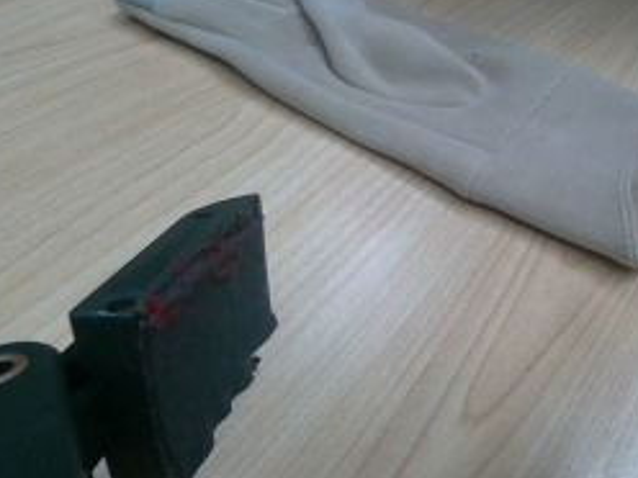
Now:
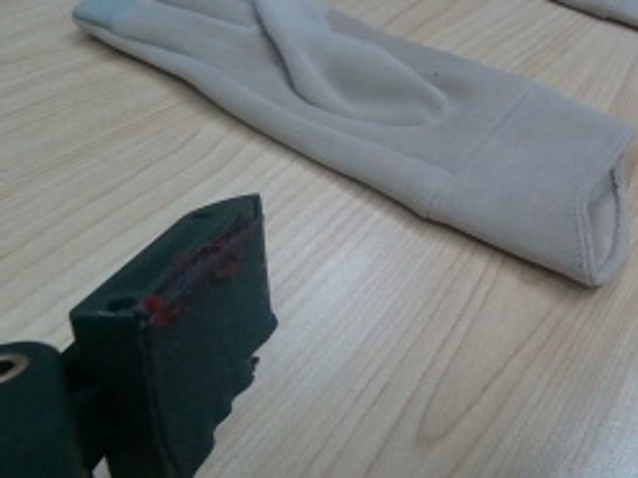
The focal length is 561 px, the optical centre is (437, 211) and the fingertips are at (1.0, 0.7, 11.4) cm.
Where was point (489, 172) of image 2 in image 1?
[530, 154]
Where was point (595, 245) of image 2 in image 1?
out of view
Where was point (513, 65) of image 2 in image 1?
[551, 46]
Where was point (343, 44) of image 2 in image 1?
[381, 25]
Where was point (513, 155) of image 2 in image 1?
[554, 136]
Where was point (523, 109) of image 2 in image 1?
[563, 90]
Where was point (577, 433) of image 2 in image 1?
[623, 413]
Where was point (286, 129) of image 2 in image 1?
[326, 110]
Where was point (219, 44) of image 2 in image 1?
[259, 25]
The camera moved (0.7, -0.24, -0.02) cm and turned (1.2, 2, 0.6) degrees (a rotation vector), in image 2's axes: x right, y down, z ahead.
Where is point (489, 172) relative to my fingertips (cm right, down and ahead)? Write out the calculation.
Same point in image 1: (530, 154)
Lens distortion: small
Without the rotation = (530, 154) rotated by (-1.2, -2, -0.6) degrees = (509, 165)
Parallax in x = 509 - 489 = 20 px
Pixels from centre = 509 - 437 = 72 px
Depth = (focal length * move right - pixels from centre * move ahead) / parallax = (561 * 0.7 - 72 * (-0.02)) / 20 = (392.7 - (-1.44)) / 20 = 394.14 / 20 = 19.7 cm
Right of the camera = (x - centre x) * depth / focal length = (489 - 437) * 19.7 / 561 = 1.8 cm
Down from the camera = (y - centre y) * depth / focal length = (172 - 211) * 19.7 / 561 = -1.4 cm
From the fingertips = (right, down, depth) - fingertips = (1.8, -1.4, 19.7) - (1.0, 0.7, 11.4) = (0.8, -2.1, 8.3) cm
Would the fingertips close on that exact spot? no
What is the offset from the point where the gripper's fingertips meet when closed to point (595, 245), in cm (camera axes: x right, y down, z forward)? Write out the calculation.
Same point in image 1: out of view, so can't triangulate
Depth: about 17.7 cm
Right of the camera = (x - centre x) * depth / focal length = (595 - 437) * 17.7 / 561 = 5.0 cm
Down from the camera = (y - centre y) * depth / focal length = (245 - 211) * 17.7 / 561 = 1.1 cm
From the fingertips = (right, down, depth) - fingertips = (5.0, 1.1, 17.7) - (1.0, 0.7, 11.4) = (4.0, 0.4, 6.3) cm
Would the fingertips close on that exact spot? no
